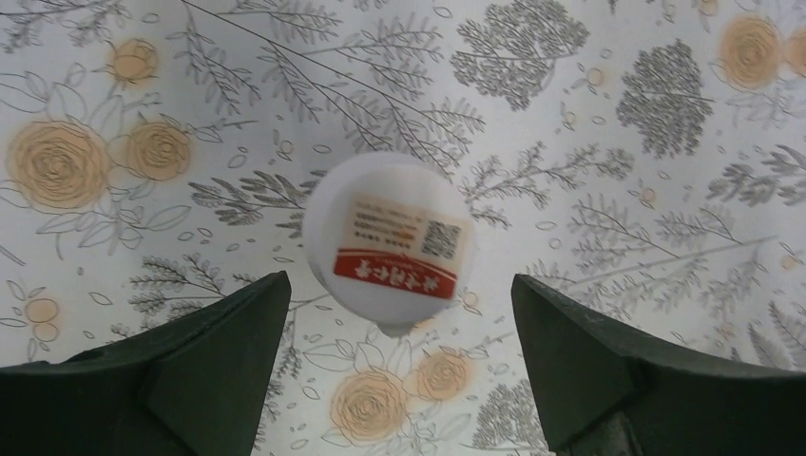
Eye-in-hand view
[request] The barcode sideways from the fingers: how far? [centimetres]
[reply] 1.1 cm right.
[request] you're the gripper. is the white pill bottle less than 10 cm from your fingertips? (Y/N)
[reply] Y.
